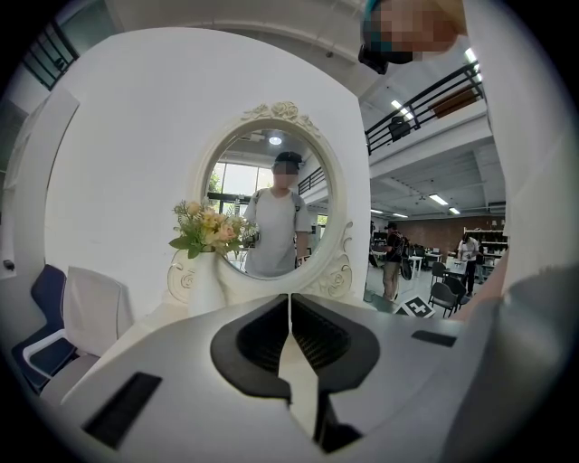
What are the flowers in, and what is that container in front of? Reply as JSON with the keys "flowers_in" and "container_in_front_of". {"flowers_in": "white vase", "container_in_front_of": "mirror"}
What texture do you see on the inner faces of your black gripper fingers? Ridged, with fine grooves
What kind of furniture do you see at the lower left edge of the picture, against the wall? They are chairs, one white and one dark blue.
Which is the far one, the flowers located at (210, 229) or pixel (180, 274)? Probably pixel (180, 274).
